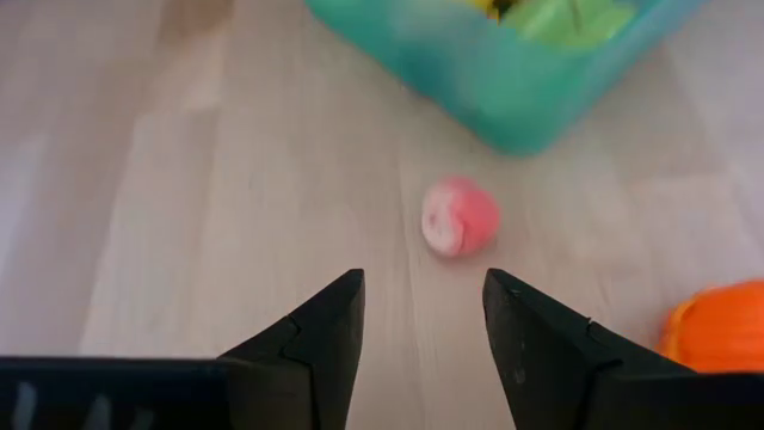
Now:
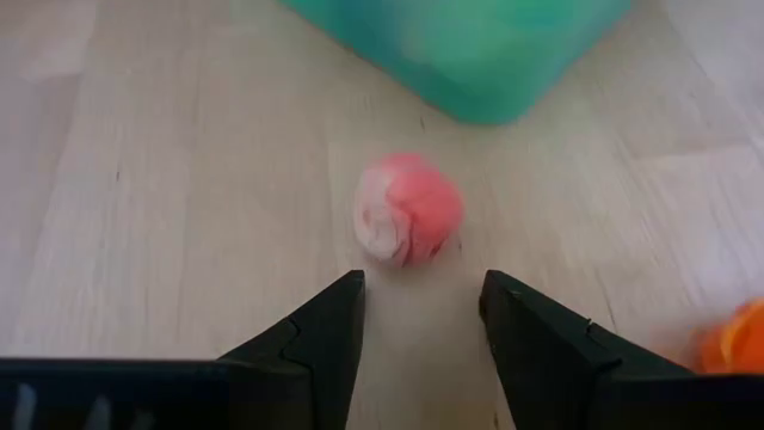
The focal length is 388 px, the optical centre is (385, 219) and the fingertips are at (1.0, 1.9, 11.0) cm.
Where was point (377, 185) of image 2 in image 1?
[441, 197]
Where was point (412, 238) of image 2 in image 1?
[464, 237]
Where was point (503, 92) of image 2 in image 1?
[532, 130]
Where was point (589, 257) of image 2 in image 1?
[592, 257]
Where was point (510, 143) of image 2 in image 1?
[537, 170]
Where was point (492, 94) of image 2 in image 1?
[524, 131]
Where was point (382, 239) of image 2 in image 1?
[443, 237]
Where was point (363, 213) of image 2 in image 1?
[430, 218]
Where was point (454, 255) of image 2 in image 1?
[491, 252]
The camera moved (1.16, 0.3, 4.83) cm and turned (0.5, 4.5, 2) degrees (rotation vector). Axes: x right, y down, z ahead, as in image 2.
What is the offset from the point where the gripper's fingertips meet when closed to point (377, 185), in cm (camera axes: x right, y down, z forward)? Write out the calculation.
In image 1: (441, 197)
Lens distortion: small
With the camera's turn undone = (441, 197) rotated by (-0.5, -4.5, -2) degrees = (409, 199)
Disparity in x = 409 - 377 = 32 px
Pixels from centre = 409 - 385 = 24 px
Depth = (focal length * move right - pixels from centre * move ahead) / disparity = (388 * 1.16 - 24 * 4.83) / 32 = (450.08 - 115.92) / 32 = 334.16 / 32 = 10.4 cm
Right of the camera = (x - centre x) * depth / focal length = (377 - 385) * 10.4 / 388 = -0.2 cm
Down from the camera = (y - centre y) * depth / focal length = (185 - 219) * 10.4 / 388 = -0.9 cm
From the fingertips = (right, down, depth) - fingertips = (-0.2, -0.9, 10.4) - (1.0, 1.9, 11.0) = (-1.2, -2.8, -0.6) cm
Would the fingertips close on that exact spot? no
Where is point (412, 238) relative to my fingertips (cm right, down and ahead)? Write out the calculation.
In image 1: (464, 237)
Lens distortion: small
With the camera's turn undone = (464, 237) rotated by (-0.5, -4.5, -2) degrees = (433, 238)
Disparity in x = 433 - 412 = 21 px
Pixels from centre = 433 - 385 = 48 px
Depth = (focal length * move right - pixels from centre * move ahead) / disparity = (388 * 1.16 - 48 * 4.83) / 21 = (450.08 - 231.84) / 21 = 218.24 / 21 = 10.4 cm
Right of the camera = (x - centre x) * depth / focal length = (412 - 385) * 10.4 / 388 = 0.7 cm
Down from the camera = (y - centre y) * depth / focal length = (238 - 219) * 10.4 / 388 = 0.5 cm
From the fingertips = (right, down, depth) - fingertips = (0.7, 0.5, 10.4) - (1.0, 1.9, 11.0) = (-0.3, -1.4, -0.6) cm
Would the fingertips close on that exact spot? maybe
